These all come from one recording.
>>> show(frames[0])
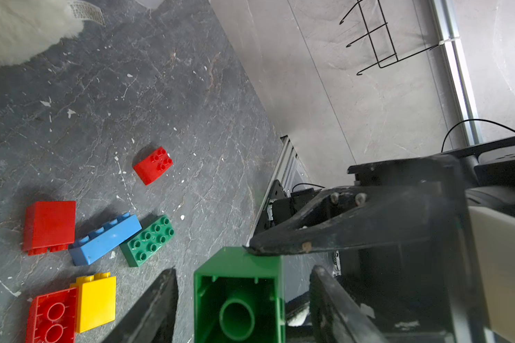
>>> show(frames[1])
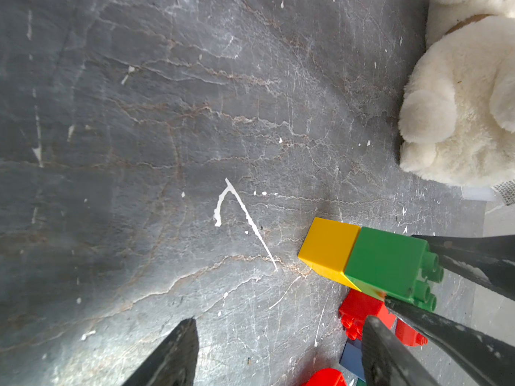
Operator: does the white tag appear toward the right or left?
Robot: Right
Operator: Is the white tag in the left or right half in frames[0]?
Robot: Left
